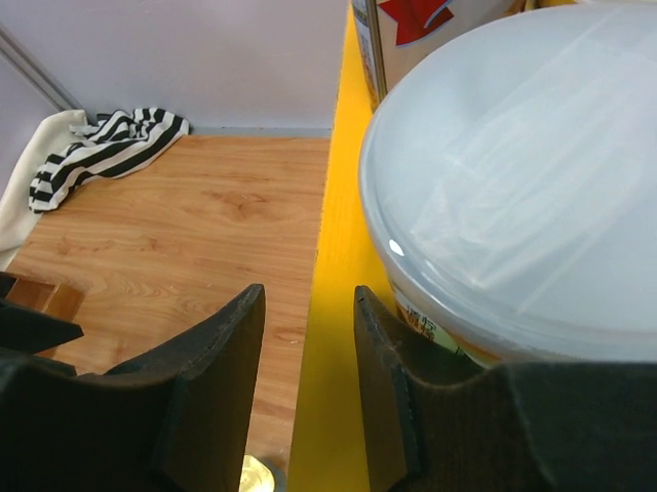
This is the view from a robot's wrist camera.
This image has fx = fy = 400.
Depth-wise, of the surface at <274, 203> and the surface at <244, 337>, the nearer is the surface at <244, 337>.
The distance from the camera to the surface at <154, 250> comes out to 655 millimetres.
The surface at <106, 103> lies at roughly 821 millimetres from the camera.
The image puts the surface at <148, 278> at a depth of 628 millimetres.
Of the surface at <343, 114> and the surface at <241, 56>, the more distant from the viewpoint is the surface at <241, 56>.
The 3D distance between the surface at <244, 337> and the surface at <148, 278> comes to 577 millimetres.
